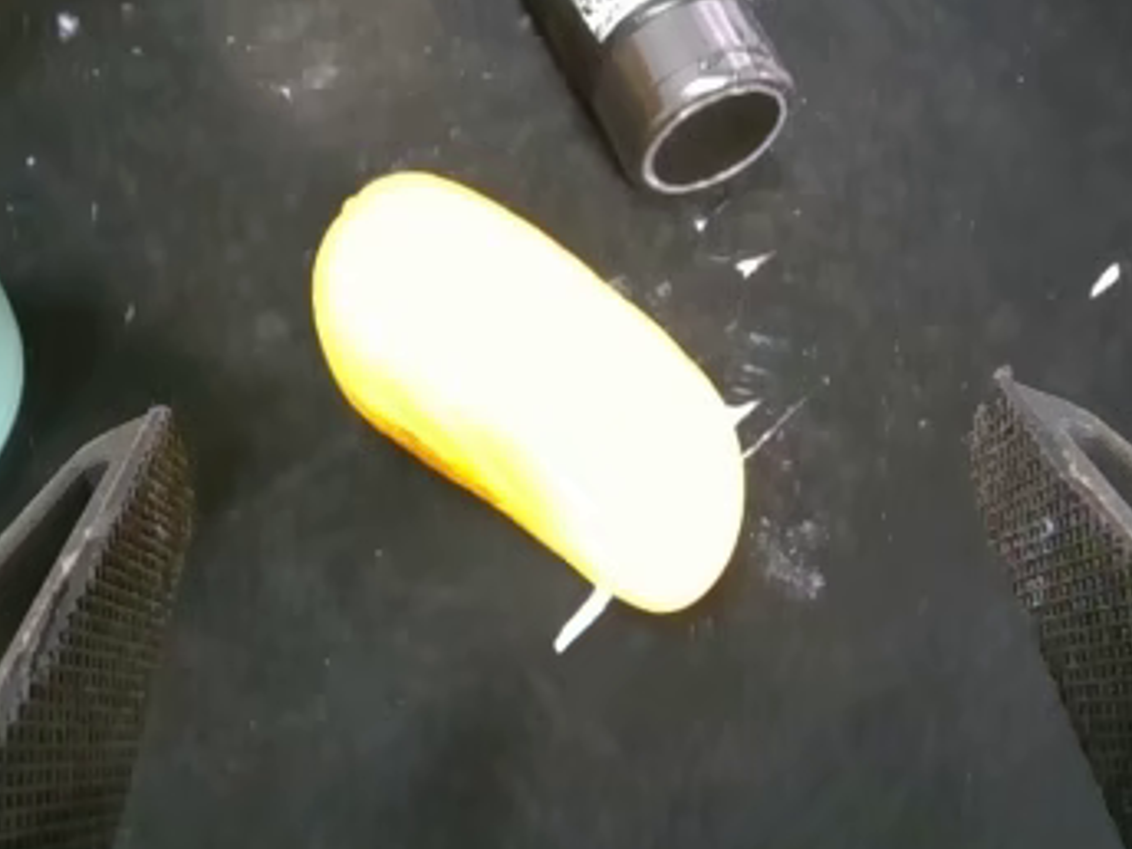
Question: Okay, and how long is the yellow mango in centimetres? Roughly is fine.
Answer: The object referred to as the yellow mango is roughly 11 centimetres long.

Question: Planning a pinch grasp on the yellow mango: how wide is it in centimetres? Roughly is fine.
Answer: The yellow mango is approximately 6 centimetres in width.

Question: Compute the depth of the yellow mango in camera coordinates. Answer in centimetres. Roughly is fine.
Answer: Relative to the camera, the yellow mango sits at a depth of 23 centimetres.

